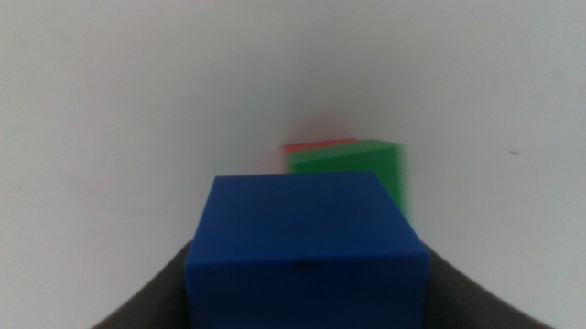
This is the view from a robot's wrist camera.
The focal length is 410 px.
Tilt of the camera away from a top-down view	9 degrees
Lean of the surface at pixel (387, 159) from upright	85 degrees
